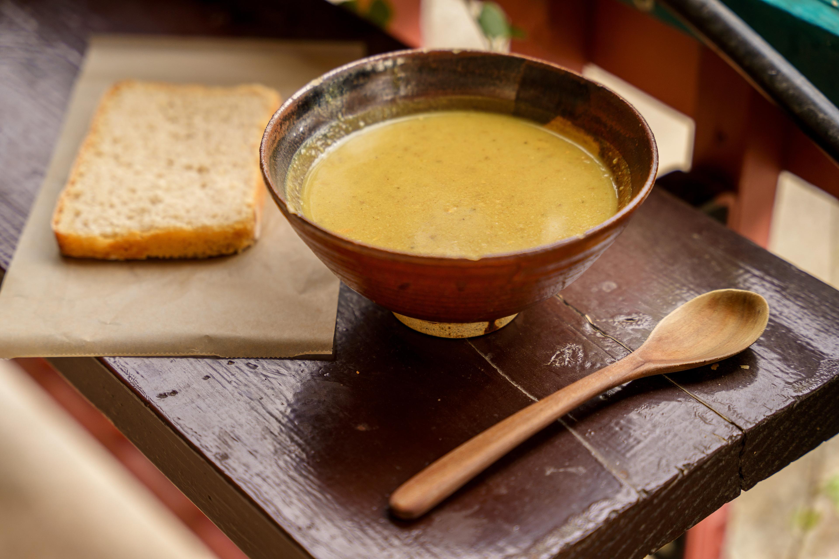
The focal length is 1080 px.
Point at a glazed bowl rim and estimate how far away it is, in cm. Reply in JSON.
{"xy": [451, 260], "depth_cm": 35.8}
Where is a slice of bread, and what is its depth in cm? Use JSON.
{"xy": [166, 173], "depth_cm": 52.2}
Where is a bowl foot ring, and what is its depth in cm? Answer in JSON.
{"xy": [455, 326], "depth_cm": 42.3}
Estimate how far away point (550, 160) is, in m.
0.444
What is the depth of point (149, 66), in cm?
62.2
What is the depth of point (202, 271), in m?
0.472
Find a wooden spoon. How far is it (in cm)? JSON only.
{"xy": [655, 356], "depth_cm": 40.5}
